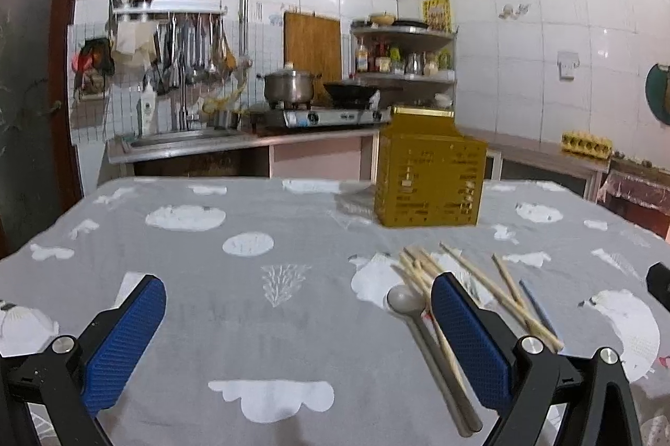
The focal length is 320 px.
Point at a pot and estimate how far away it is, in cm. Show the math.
Position in the image: (289, 84)
Endpoints: (264, 85), (312, 84)
Span in the image = √((312 - 264)² + (85 - 84)²) = 48 px
Physical span ≈ 23.3 cm
Depth = focal length · physical span / span in the image = 320 · 23.3 / 48 = 155.3 cm
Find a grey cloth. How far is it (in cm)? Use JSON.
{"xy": [297, 306], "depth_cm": 27.2}
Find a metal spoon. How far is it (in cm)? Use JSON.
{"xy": [402, 298], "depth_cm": 26.7}
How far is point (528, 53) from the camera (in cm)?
149.2
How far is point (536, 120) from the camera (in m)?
1.56
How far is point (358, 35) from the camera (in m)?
2.07
